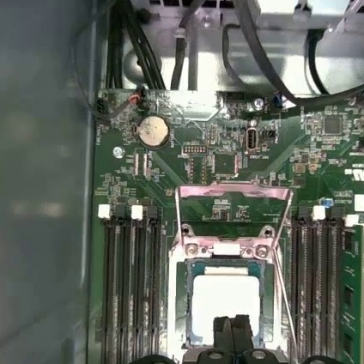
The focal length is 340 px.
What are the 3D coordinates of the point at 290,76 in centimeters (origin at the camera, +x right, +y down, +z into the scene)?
(8.0, -7.8, 24.6)

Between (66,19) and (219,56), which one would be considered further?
(219,56)

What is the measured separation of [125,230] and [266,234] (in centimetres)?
9.4

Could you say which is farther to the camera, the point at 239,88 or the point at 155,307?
the point at 239,88

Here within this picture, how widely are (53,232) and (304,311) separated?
0.16 metres

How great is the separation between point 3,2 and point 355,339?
0.24 meters

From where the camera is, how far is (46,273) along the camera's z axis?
0.581 feet

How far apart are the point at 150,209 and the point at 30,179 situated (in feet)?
0.25

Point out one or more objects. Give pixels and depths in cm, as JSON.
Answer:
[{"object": "small square silver-grey cpu", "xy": [220, 299], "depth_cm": 21.6}, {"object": "glossy green circuit board", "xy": [281, 177], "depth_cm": 22.8}]

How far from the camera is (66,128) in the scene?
199 millimetres

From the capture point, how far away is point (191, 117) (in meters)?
0.23

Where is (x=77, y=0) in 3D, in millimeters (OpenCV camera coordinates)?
(-62, -108, 209)

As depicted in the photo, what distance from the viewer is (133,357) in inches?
8.81

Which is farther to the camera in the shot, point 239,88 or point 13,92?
point 239,88

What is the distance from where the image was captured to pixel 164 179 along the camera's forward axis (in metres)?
0.23

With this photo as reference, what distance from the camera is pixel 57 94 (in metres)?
0.19

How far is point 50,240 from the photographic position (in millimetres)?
180

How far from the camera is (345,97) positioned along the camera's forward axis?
221 millimetres
